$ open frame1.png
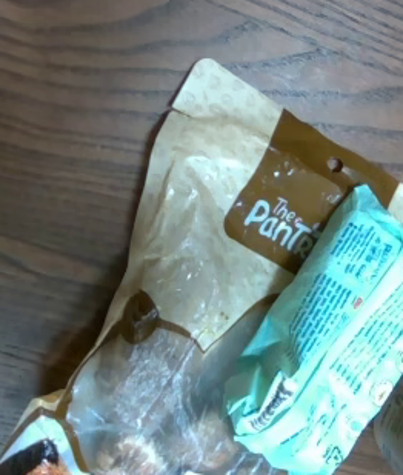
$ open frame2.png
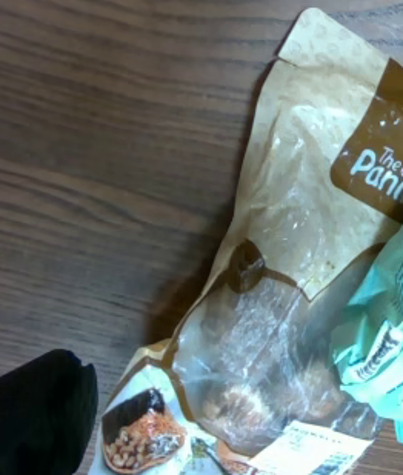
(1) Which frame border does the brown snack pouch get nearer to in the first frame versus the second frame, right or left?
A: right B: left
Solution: B
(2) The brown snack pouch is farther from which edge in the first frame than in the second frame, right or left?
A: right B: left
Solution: A
